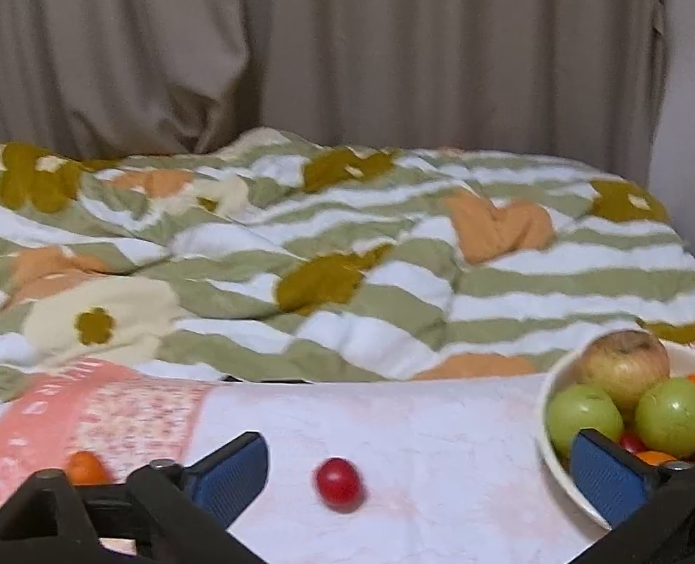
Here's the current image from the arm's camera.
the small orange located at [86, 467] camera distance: 13 inches
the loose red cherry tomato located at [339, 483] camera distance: 12 inches
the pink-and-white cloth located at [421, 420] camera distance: 15 inches
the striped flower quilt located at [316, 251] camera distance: 37 inches
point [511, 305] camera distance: 31 inches
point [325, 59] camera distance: 53 inches
